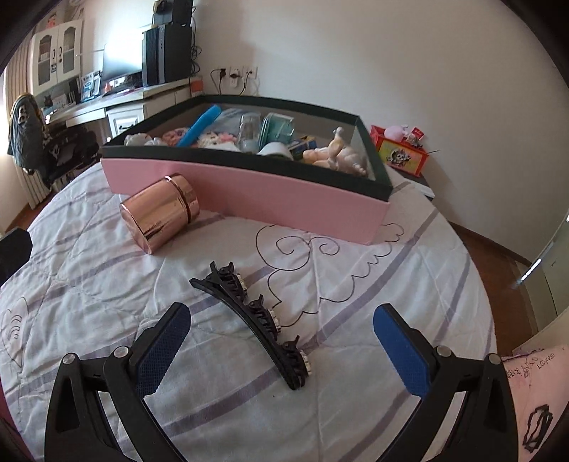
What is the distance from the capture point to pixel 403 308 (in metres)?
0.136

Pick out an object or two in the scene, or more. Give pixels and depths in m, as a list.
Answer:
- striped bedspread (355, 319): 0.129 m
- storage box (249, 199): 0.169 m
- blue bottle (201, 125): 0.229 m
- black hair clip (256, 319): 0.116 m
- rose-gold canister (159, 214): 0.136 m

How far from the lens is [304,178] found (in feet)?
0.486

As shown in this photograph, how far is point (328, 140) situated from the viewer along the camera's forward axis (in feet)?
1.072

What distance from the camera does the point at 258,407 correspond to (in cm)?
9.0

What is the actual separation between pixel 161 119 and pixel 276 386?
0.329m

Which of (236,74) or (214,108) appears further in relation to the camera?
(236,74)

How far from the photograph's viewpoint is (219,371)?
0.101 metres

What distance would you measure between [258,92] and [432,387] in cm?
142.2

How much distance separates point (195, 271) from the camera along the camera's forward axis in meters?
0.142

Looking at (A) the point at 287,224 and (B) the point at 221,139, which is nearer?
(A) the point at 287,224

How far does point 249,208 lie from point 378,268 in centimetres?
11.4

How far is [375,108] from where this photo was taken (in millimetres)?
1018

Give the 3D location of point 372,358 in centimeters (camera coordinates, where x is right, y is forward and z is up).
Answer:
(5.6, 11.1, -7.0)

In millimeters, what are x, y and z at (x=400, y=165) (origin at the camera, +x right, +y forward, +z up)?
(672, 1041, 435)

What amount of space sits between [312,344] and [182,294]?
8.6 centimetres

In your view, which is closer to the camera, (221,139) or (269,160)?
(269,160)

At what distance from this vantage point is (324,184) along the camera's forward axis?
0.486 ft
